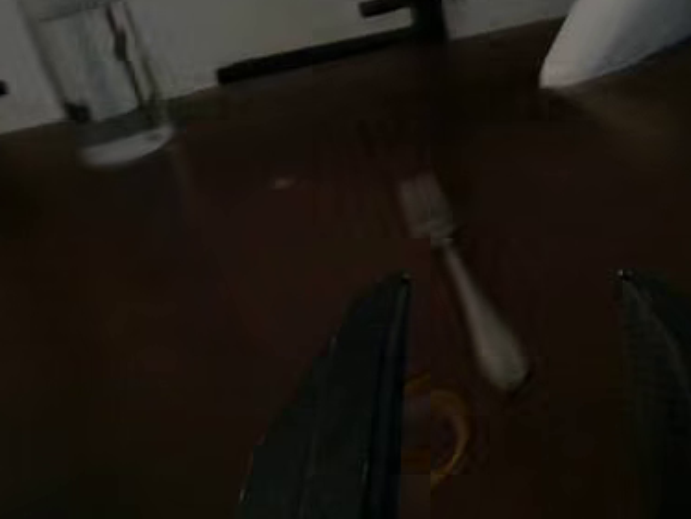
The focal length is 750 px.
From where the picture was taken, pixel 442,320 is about 12 in away.
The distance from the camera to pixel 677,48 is 22 in.
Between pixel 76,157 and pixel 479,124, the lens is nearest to pixel 479,124.
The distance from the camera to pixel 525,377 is 11 in.
